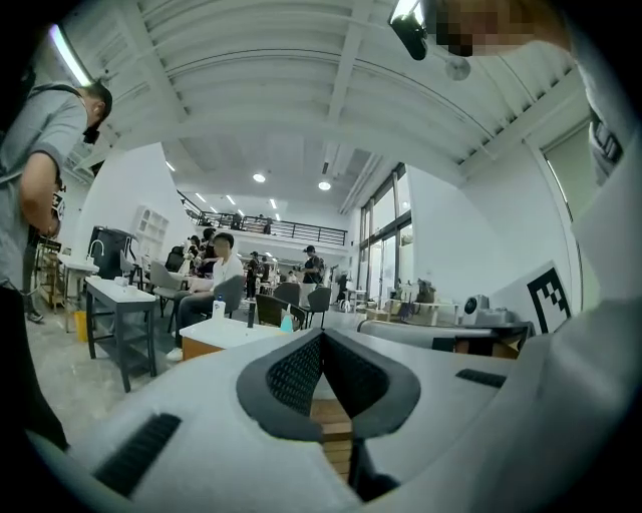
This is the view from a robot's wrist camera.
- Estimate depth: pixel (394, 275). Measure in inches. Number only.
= 143.0
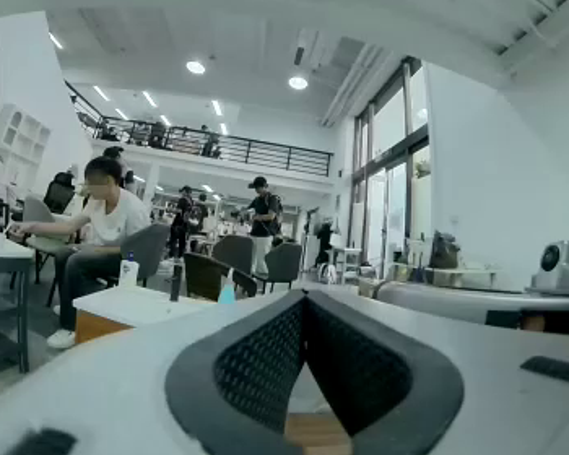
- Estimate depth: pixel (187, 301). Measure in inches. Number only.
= 47.6
